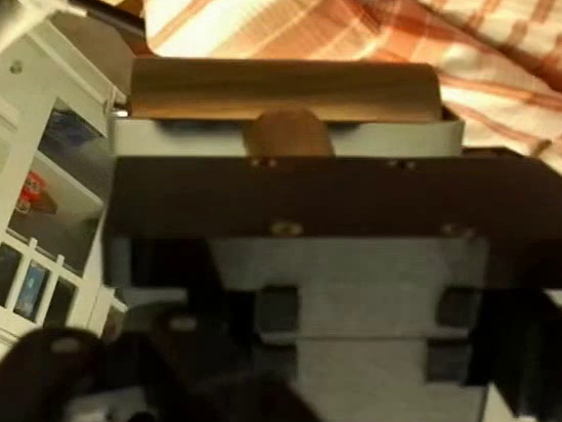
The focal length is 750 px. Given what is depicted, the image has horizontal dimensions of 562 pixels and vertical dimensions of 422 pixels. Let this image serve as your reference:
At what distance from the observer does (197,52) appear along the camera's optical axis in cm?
52.2

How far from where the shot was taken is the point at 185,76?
21.3cm

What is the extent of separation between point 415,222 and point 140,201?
0.051 metres

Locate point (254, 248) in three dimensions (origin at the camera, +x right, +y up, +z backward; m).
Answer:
(-0.005, -0.006, -0.131)

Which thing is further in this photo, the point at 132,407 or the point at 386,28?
the point at 386,28

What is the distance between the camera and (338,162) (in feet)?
0.534

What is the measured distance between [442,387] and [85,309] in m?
2.543

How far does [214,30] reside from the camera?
49.3 cm

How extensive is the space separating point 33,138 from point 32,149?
0.109 feet

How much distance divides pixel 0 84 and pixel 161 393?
87.33 inches

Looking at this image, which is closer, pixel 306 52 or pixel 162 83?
pixel 162 83

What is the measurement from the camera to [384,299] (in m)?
0.139

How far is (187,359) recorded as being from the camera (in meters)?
0.113

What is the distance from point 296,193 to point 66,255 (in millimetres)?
2461

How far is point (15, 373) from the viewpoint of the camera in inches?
4.16

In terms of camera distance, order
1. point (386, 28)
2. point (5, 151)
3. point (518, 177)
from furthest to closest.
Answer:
point (5, 151)
point (386, 28)
point (518, 177)

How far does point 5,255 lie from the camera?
223.4cm

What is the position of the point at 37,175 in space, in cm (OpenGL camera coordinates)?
(-79.3, 11.5, -237.3)

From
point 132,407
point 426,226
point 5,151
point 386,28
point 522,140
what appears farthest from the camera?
point 5,151

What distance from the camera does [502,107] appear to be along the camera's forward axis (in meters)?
0.490

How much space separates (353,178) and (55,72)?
2348 millimetres

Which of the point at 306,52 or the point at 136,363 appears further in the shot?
the point at 306,52

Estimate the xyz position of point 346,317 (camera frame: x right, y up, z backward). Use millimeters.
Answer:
(12, -19, -139)
